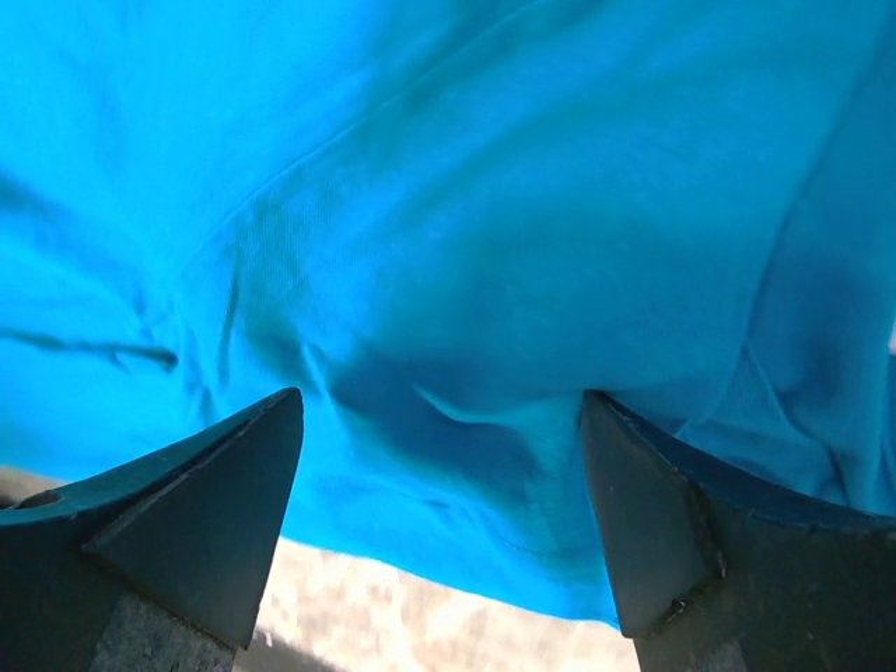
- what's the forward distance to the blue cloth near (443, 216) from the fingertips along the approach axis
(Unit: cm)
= 2.7
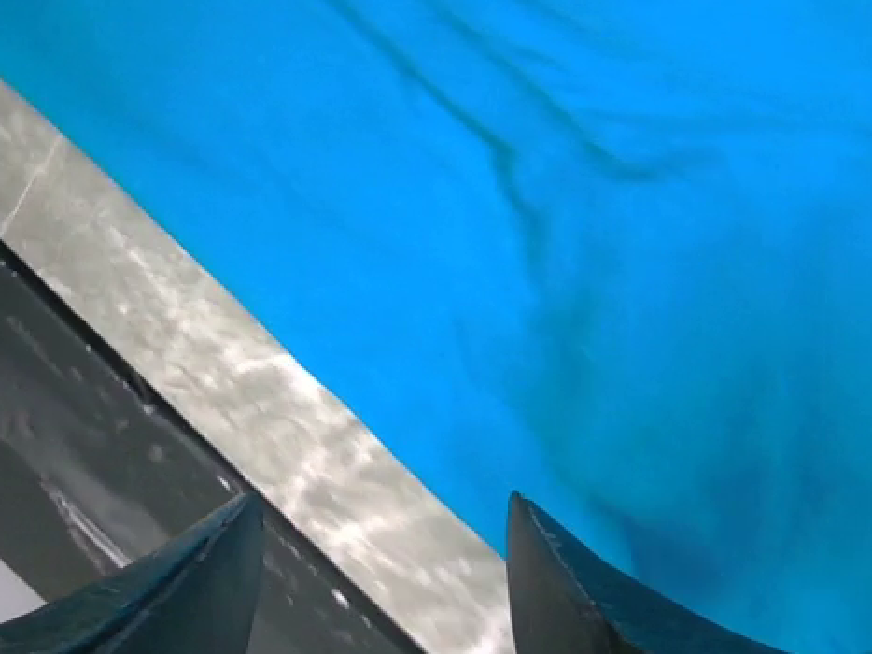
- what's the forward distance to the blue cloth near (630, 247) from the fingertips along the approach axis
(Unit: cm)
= 9.1
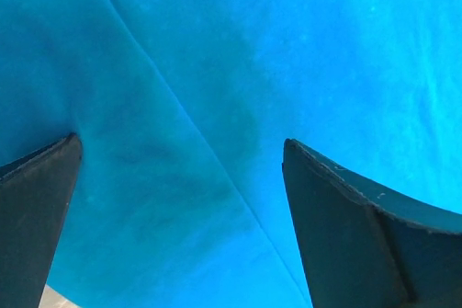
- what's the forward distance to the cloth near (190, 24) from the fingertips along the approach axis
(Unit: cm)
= 3.5
